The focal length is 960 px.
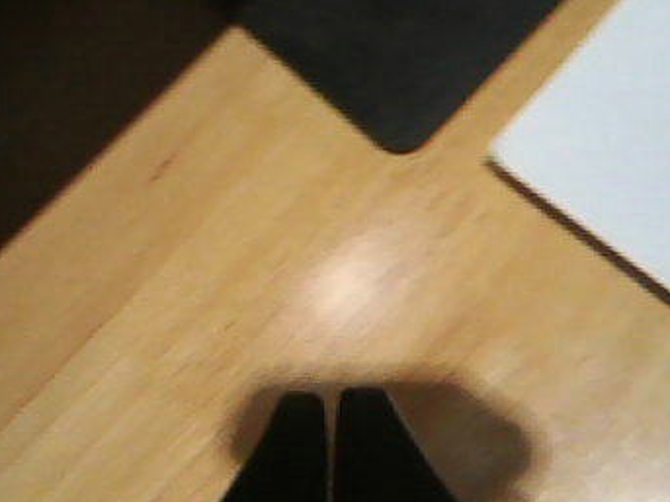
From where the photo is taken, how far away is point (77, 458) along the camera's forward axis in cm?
31.4

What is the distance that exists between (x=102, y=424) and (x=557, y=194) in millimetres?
163

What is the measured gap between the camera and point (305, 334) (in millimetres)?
308

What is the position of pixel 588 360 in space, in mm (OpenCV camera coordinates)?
(75, 32, 287)

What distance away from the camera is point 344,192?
32.1 centimetres

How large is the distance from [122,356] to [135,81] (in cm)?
10.2

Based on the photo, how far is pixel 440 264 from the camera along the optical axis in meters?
0.305

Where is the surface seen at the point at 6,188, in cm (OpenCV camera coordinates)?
(-12.0, -2.3, 35.2)

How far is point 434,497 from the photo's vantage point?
0.300 ft

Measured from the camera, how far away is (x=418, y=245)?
1.012 ft

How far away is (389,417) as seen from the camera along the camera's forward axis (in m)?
0.108

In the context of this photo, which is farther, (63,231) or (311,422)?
(63,231)

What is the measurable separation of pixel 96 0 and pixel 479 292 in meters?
0.186

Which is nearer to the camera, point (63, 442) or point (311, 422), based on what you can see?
point (311, 422)

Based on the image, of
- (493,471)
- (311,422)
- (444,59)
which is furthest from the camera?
(444,59)

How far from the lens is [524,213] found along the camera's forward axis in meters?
0.306

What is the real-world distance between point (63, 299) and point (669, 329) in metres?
0.196

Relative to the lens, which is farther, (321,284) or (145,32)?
(145,32)

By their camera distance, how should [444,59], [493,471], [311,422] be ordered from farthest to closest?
[444,59] → [493,471] → [311,422]

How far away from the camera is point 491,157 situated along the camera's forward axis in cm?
31.4

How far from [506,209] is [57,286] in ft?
0.508

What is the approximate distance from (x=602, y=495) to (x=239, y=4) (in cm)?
20.7

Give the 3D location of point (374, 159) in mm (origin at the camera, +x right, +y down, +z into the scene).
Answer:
(13, -31, 323)
